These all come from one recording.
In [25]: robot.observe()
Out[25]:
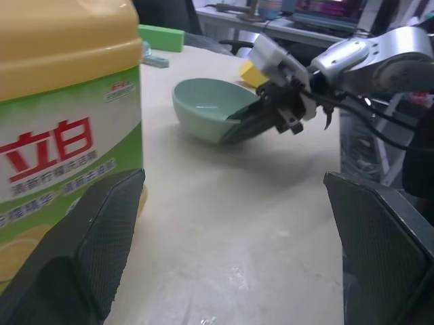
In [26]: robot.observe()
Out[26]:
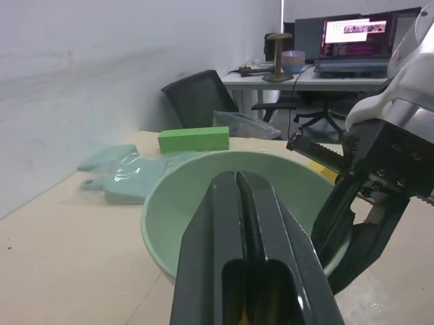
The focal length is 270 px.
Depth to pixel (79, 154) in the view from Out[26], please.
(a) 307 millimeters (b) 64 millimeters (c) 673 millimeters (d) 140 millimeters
(c) 673 millimeters
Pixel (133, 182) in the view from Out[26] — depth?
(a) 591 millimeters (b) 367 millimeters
(a) 591 millimeters
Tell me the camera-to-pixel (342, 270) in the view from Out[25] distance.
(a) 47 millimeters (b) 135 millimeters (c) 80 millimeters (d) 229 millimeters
(d) 229 millimeters
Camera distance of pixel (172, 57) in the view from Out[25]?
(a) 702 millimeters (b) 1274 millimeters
(a) 702 millimeters
